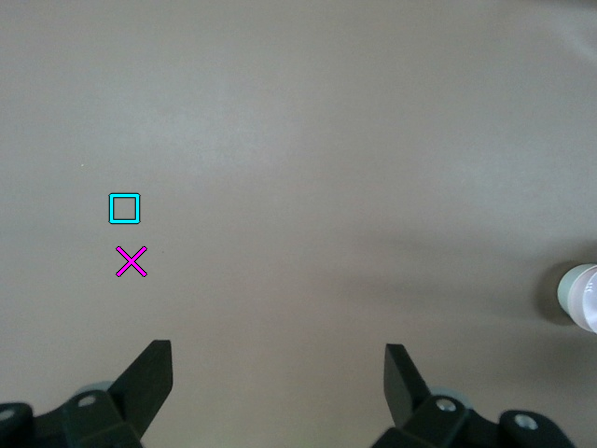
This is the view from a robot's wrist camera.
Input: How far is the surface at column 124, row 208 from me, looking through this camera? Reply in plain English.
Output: 642 mm, roughly.
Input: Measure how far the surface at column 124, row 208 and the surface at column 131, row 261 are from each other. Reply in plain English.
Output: Estimated: 97 mm.
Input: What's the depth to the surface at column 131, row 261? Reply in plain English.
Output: Depth: 654 mm.
